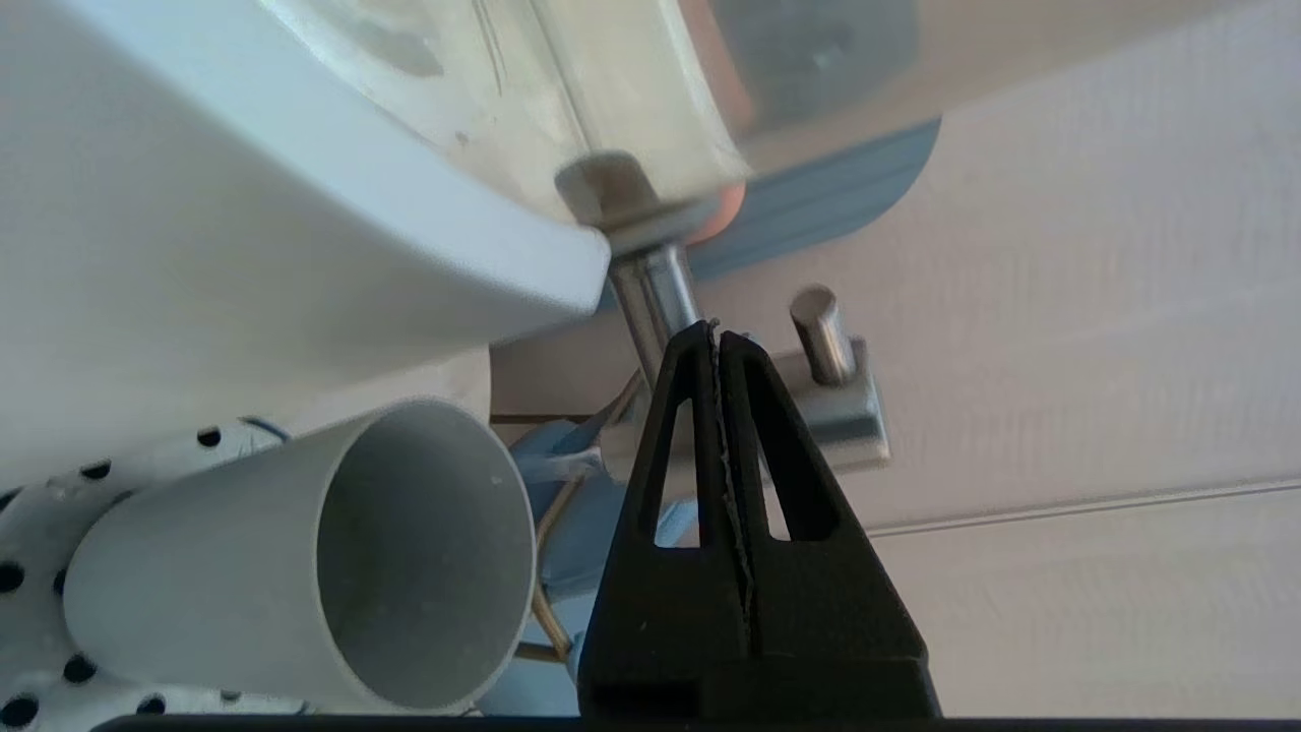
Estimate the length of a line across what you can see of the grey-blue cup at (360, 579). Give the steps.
Physical span ≈ 12.9 cm
Endpoints: (100, 667), (531, 522)
Span in pixels = √((531 − 100)² + (667 − 522)²) = 455 px
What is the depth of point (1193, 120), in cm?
79.3
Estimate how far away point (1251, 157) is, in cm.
79.0
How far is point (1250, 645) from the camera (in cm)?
99.2
